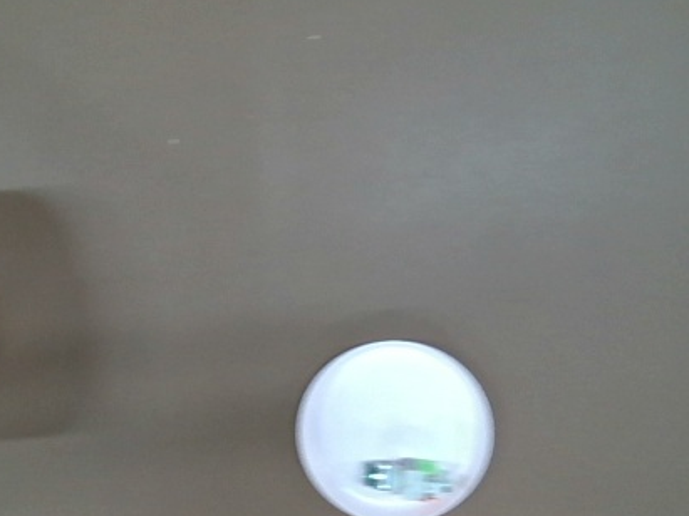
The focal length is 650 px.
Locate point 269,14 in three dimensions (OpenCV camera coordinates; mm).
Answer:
(-73, -232, 632)

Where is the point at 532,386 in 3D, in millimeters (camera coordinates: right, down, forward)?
(182, 126, 636)

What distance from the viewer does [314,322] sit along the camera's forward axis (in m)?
0.641

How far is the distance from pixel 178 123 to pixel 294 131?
0.114 meters

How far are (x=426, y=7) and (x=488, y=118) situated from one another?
11.8 cm

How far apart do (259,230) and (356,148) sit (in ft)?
0.404

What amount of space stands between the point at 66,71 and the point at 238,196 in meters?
0.213

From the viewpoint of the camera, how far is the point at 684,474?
63.5 cm

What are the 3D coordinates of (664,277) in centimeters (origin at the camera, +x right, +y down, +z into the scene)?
(30.1, 1.9, 62.9)

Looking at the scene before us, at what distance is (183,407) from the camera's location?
2.125 feet

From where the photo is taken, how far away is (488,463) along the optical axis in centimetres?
64.0

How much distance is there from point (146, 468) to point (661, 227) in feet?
1.840

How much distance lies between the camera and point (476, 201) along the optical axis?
2.076 feet

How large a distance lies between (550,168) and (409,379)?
241 millimetres

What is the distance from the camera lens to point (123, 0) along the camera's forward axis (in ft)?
2.087

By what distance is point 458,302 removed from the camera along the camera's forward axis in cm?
63.6

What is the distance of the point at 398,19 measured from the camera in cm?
62.9

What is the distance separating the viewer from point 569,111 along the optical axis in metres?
0.627
